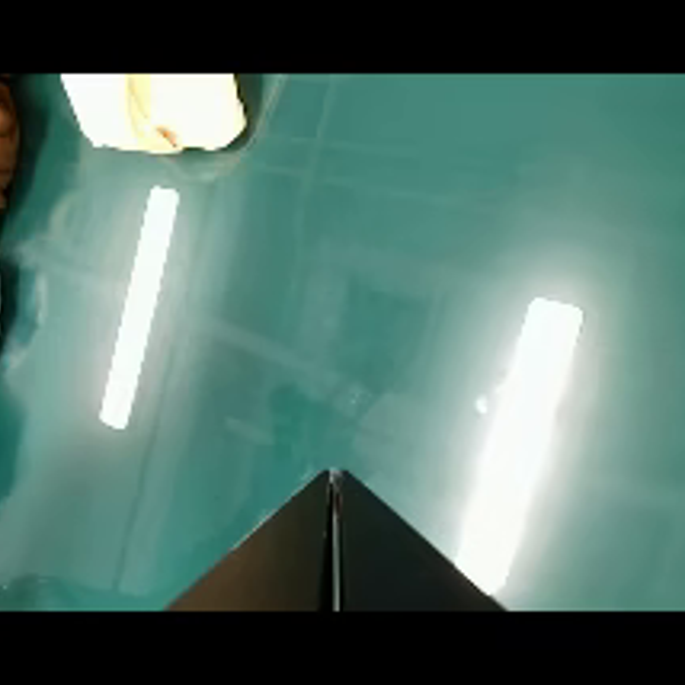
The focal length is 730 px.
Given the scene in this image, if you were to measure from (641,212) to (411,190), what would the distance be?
136 millimetres

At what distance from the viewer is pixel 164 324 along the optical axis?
581 millimetres

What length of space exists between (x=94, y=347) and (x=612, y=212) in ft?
1.410

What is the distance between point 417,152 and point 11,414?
47.0 centimetres

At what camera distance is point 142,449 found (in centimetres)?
58.3

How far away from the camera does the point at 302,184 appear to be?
1.690ft

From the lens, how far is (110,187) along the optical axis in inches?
24.86

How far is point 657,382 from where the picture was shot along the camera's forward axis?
0.379m

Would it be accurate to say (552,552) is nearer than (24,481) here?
Yes

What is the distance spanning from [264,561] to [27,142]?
69.8cm

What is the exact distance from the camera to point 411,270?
46.2 centimetres

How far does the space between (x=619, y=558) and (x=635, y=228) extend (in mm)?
170

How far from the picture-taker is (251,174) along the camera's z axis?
542 mm

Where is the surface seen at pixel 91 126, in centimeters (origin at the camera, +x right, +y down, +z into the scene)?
(-18.8, -16.2, 54.9)

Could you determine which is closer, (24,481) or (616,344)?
(616,344)

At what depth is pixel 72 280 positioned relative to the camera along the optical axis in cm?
65.3

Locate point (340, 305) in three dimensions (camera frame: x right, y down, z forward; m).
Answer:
(-0.001, -0.024, 0.488)

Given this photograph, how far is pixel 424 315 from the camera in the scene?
0.454m

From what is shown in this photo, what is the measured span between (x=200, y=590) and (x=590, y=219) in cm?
35.1

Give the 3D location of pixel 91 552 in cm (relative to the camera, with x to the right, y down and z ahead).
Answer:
(-21.5, 17.9, 60.7)

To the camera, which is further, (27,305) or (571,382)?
(27,305)
